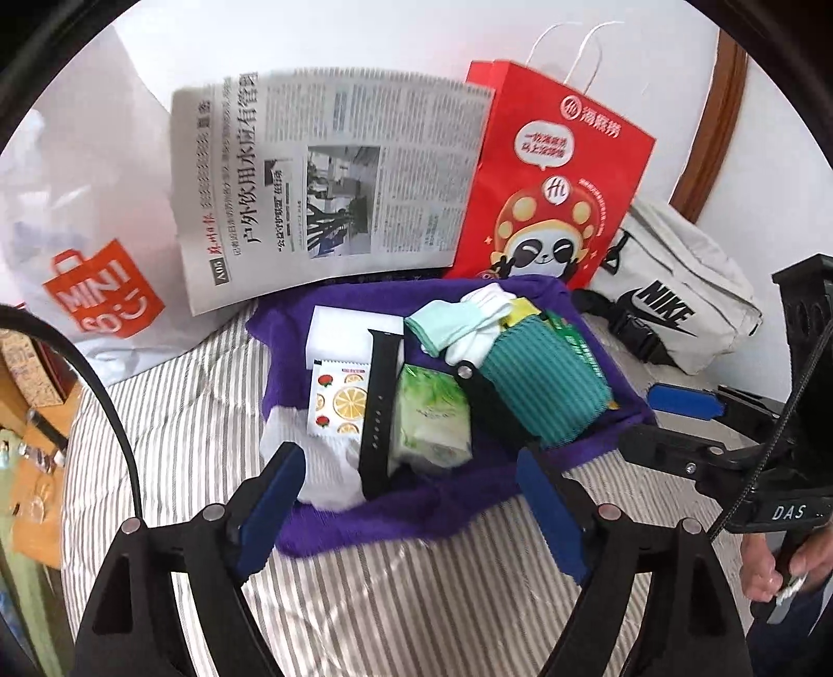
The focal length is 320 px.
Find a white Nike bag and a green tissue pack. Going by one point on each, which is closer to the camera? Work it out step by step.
White Nike bag: at (672, 292), depth ≈ 33.6 cm
Green tissue pack: at (430, 412), depth ≈ 23.6 cm
Comparison: 23.6 < 33.6
Closer to the camera: green tissue pack
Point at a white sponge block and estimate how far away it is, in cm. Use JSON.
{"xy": [349, 326], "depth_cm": 26.8}
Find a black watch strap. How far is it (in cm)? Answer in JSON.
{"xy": [378, 406], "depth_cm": 23.2}
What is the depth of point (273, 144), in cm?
19.5
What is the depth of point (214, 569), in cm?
5.1
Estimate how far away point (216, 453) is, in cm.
21.5
